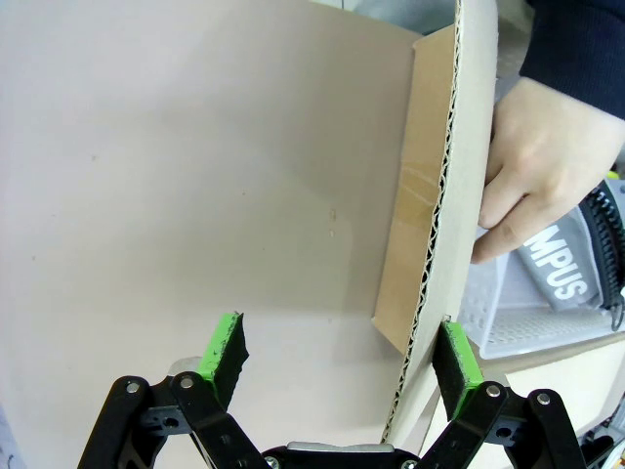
What's the 3D distance the point at 333,52 to the point at 397,93?
A: 6.4 cm B: 14.1 cm
A
Please report the distance between the lens and the point at 174,213.
A: 13.8 cm B: 25.0 cm
B
Which is at a greater distance from the camera, the point at 527,91 or the point at 328,187?
A: the point at 328,187 B: the point at 527,91
A
Checking: how far is the point at 153,100 from my camera right now?
A: 2.5 cm B: 22.9 cm C: 11.0 cm D: 5.2 cm
B
Say the depth of the point at 333,52.
A: 11.8 cm B: 119.6 cm C: 25.5 cm D: 55.2 cm
C
I want to know how far the point at 397,93 is from the camera.
A: 17.4 cm B: 10.9 cm C: 27.5 cm D: 43.7 cm
C
Quick check: how far is the point at 174,213 from the point at 153,100?
A: 8.6 cm B: 5.9 cm
A
